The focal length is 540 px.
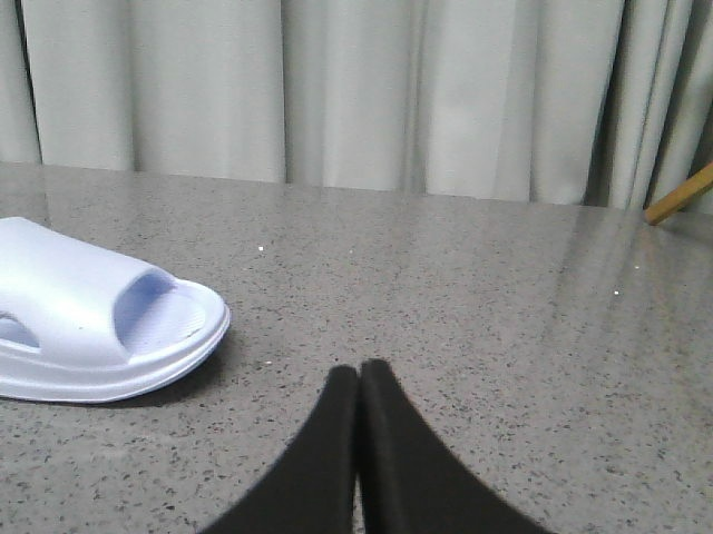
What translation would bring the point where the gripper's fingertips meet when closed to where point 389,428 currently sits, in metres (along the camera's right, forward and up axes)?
(0.004, -0.032, 0.005)

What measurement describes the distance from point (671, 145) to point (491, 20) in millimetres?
257

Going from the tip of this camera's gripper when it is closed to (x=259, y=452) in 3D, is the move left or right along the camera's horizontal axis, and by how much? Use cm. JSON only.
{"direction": "left", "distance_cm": 4.3}

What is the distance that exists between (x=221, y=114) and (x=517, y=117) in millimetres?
325

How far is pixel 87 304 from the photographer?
9.84 inches

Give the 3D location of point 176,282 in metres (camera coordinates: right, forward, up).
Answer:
(-0.107, 0.316, -0.015)

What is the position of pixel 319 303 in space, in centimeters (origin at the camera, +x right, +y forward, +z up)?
(-2.7, 35.8, -3.1)

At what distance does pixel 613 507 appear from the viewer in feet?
0.716

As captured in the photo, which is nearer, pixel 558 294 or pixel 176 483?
pixel 176 483

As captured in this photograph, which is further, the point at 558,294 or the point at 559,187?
the point at 559,187

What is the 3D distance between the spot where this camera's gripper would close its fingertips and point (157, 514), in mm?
124

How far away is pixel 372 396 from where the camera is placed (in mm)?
96

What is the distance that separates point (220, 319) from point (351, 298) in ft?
0.375

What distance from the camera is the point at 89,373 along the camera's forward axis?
0.791 ft

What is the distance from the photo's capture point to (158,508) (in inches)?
7.84

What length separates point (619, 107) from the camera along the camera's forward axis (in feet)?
2.015

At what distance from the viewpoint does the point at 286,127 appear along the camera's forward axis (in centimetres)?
61.3

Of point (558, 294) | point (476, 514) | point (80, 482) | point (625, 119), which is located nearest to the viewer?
point (476, 514)

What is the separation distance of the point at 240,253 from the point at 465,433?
23.8 cm

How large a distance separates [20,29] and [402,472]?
2.141ft

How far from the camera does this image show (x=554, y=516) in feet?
0.693

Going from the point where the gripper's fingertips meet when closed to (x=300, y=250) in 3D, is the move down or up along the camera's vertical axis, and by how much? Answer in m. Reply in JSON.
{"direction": "up", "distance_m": 0.036}

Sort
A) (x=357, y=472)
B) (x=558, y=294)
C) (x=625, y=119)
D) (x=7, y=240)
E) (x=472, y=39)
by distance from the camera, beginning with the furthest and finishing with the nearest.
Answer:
(x=625, y=119)
(x=472, y=39)
(x=558, y=294)
(x=7, y=240)
(x=357, y=472)

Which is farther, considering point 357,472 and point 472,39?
point 472,39

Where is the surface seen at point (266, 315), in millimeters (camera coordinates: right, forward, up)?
(-58, 339, -37)

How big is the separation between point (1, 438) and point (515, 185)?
547 millimetres

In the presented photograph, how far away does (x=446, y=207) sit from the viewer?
590 millimetres
